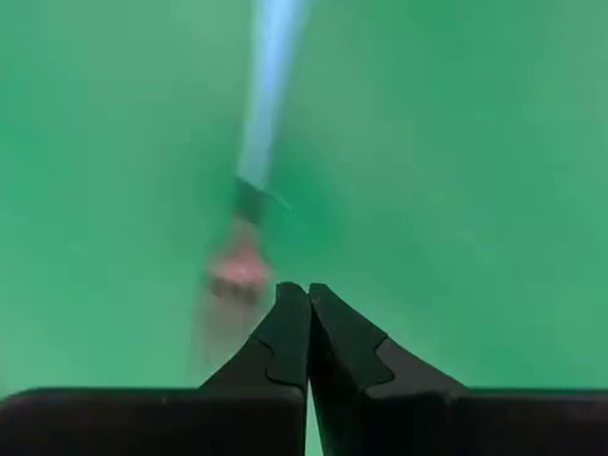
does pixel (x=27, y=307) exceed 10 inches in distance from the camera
no
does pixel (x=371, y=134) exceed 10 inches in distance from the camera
no
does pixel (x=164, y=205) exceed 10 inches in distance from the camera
no
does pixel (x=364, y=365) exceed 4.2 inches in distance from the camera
no
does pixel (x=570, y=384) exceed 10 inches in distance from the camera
no
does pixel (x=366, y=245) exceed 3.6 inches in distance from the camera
yes
